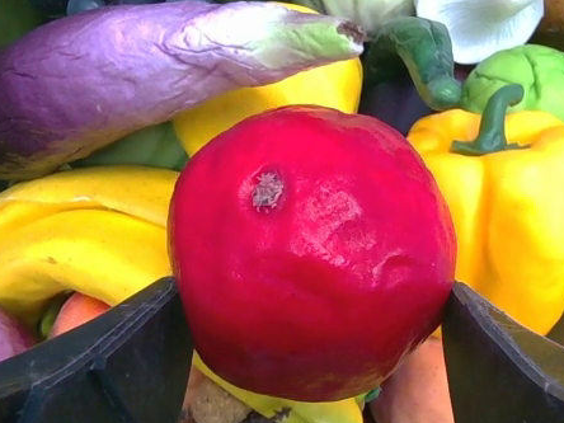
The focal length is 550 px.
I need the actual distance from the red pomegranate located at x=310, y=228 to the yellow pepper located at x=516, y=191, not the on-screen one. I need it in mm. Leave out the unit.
81
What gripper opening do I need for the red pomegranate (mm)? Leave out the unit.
64
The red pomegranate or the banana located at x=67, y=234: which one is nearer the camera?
red pomegranate
